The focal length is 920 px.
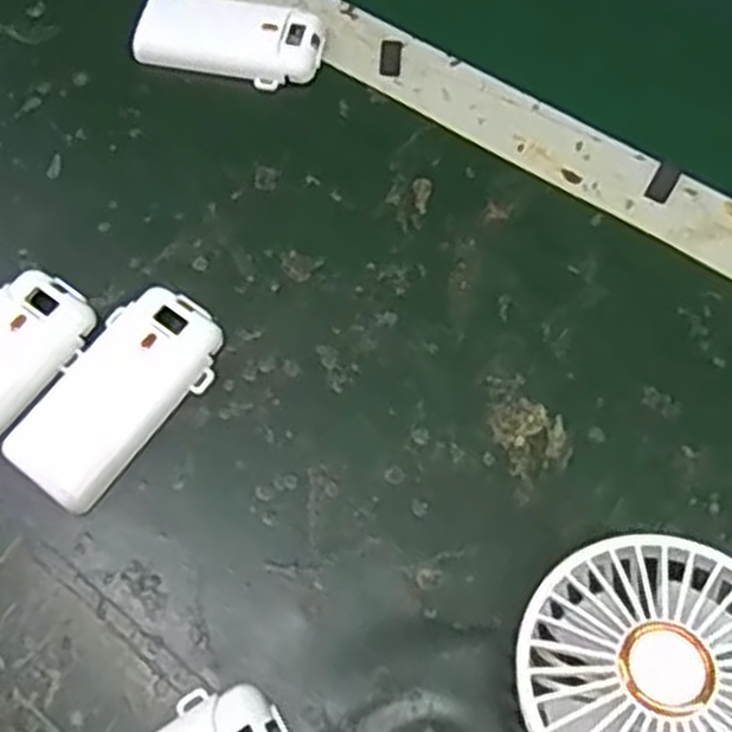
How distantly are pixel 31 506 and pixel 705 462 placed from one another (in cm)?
26.3

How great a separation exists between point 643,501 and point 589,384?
0.164 ft

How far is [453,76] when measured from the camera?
0.453 meters

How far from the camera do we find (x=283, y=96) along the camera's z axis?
44.4 centimetres

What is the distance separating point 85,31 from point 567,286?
0.278 m

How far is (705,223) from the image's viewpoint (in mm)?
421

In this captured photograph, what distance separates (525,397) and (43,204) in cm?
23.4

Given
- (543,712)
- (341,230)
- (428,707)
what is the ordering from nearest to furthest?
(543,712) < (428,707) < (341,230)

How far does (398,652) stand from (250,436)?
0.319 ft

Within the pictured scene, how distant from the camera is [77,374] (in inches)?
14.70

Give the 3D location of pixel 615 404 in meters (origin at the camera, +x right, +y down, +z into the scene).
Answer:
(0.101, 0.014, 0.385)

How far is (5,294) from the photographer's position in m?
0.381

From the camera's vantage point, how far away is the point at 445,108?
1.455ft

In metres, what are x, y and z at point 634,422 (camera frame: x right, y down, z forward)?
(0.107, 0.021, 0.383)

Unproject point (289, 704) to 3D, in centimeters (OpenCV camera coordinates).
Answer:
(-2.7, 11.6, 33.8)

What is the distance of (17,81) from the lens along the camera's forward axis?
44.5 cm

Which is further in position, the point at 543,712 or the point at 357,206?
the point at 357,206

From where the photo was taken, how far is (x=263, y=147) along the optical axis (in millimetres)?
429

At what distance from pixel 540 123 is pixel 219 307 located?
0.181 meters

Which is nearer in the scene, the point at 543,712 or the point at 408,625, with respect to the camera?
the point at 543,712

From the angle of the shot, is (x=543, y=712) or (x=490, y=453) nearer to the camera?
(x=543, y=712)

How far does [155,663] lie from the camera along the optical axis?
34.1 centimetres

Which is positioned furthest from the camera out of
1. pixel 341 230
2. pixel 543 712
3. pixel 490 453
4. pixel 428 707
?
pixel 341 230
